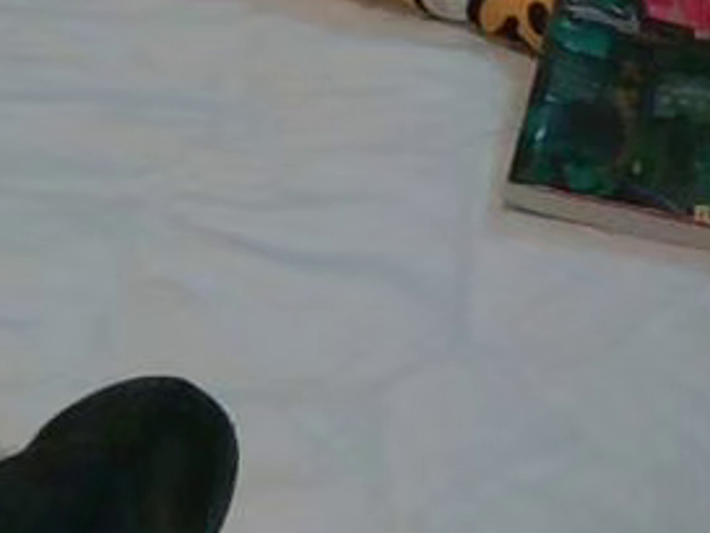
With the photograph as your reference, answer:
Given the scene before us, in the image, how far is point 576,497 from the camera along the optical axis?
0.293m

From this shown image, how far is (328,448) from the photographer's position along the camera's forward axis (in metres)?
0.307

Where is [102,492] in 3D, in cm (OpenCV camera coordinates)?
(-1.8, 1.7, 7.9)

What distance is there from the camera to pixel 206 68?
0.426m

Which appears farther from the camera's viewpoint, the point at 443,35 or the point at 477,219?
the point at 443,35

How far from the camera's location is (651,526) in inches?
11.37

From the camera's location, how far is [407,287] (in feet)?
1.129

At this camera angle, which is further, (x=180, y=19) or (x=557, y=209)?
(x=180, y=19)

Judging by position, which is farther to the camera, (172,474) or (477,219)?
(477,219)

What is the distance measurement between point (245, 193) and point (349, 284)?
5.8cm

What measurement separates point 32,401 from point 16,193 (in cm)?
9.2

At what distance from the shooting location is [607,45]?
15.01 inches

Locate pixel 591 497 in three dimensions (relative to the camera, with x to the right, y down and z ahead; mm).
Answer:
(68, 66, 293)

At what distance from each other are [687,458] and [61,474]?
254mm

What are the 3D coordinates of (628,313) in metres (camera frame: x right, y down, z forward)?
(0.087, 0.015, 0.332)

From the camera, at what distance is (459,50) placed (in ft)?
1.372

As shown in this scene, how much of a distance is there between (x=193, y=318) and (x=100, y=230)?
0.179 feet

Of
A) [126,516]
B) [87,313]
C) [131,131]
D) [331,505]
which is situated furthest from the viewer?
[131,131]

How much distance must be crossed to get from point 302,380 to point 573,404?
8.2 cm

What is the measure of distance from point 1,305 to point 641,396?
0.206 meters

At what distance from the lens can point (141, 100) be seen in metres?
0.418

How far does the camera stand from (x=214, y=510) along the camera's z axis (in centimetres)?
10.0

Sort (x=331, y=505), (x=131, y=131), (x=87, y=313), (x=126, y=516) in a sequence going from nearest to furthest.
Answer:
(x=126, y=516)
(x=331, y=505)
(x=87, y=313)
(x=131, y=131)
